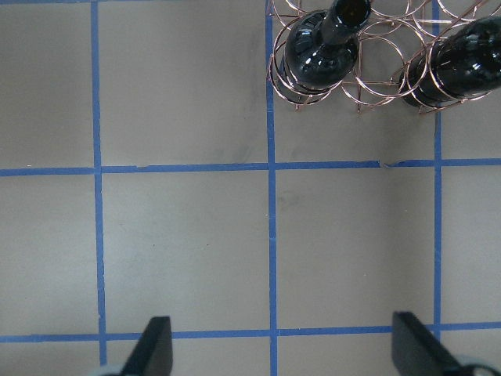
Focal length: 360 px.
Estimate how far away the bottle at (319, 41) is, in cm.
34.5
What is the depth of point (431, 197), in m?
0.52
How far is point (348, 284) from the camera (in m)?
0.52
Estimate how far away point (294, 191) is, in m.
0.52
